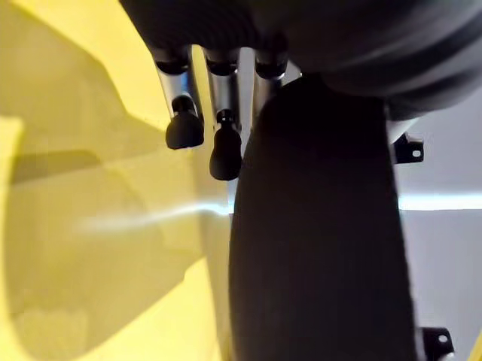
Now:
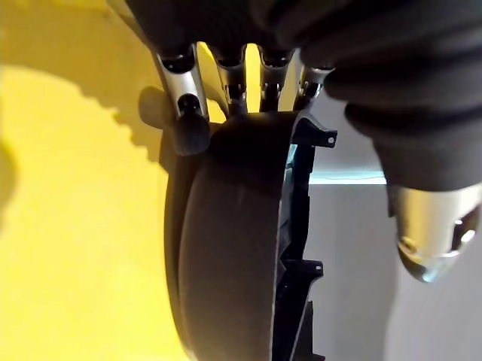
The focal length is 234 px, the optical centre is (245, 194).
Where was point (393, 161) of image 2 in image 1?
on the gripper
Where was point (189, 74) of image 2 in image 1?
on the gripper
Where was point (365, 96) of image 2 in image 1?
on the gripper
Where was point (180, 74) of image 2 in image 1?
on the gripper
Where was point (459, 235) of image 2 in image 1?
on the gripper
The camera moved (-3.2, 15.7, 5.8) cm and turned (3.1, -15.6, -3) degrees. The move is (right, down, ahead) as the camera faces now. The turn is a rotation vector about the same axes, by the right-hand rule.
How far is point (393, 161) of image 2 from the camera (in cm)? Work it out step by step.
Match in image 1: it moves with the camera, so can't triangulate
Depth ≈ 6.0 cm
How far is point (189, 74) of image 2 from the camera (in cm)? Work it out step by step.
Match in image 1: it moves with the camera, so can't triangulate
Depth ≈ 7.1 cm
